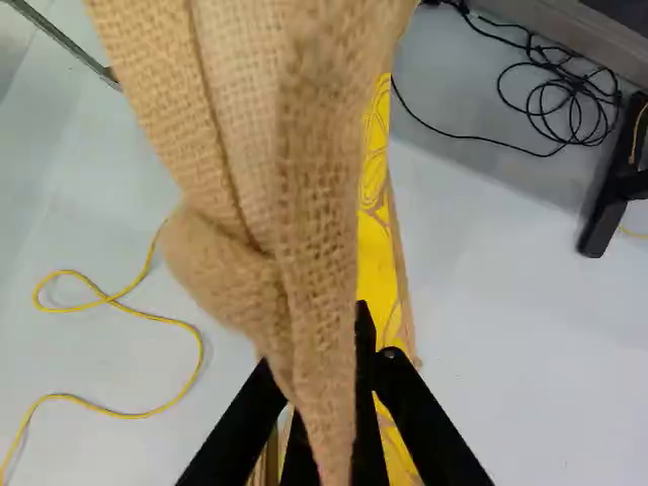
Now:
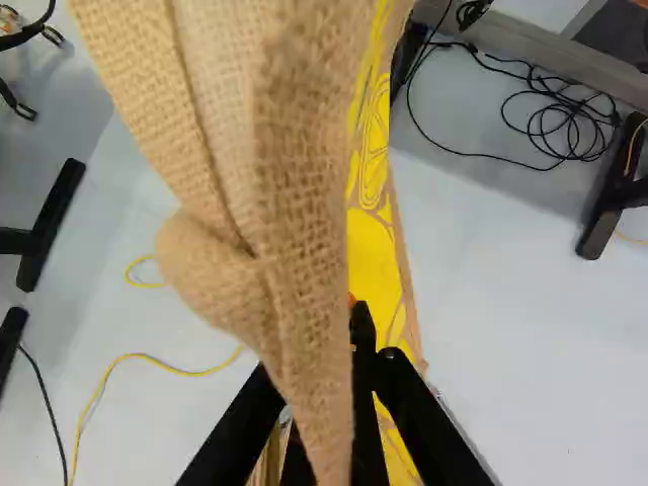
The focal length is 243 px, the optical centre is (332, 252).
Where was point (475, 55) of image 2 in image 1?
[467, 16]
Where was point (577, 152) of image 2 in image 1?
[579, 135]
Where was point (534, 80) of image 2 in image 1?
[532, 50]
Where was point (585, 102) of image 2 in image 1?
[587, 78]
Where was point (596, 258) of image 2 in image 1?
[599, 256]
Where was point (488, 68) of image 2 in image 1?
[482, 33]
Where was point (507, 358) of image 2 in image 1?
[505, 372]
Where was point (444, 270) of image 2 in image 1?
[436, 276]
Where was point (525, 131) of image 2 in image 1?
[524, 110]
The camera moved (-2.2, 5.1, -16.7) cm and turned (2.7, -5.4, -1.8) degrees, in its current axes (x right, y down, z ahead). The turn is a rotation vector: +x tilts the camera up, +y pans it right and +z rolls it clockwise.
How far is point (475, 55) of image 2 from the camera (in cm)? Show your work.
In image 1: (467, 16)
Lens distortion: too large to triangulate
Depth by eye ≈ 90.5 cm
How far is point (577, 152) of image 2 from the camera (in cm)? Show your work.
In image 1: (579, 135)
Lens distortion: too large to triangulate
Depth by eye ≈ 85.8 cm
